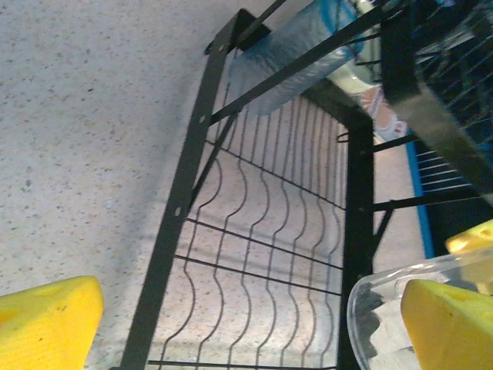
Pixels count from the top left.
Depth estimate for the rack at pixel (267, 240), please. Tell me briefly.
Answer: About 15.2 inches from the camera.
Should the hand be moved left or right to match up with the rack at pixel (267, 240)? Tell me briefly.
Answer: The rack at pixel (267, 240)? right.
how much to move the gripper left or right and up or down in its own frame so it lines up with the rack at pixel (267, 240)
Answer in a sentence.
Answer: The gripper should go 0.8 inches to the right and 6.6 inches down.
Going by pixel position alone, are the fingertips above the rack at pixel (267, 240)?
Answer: No.
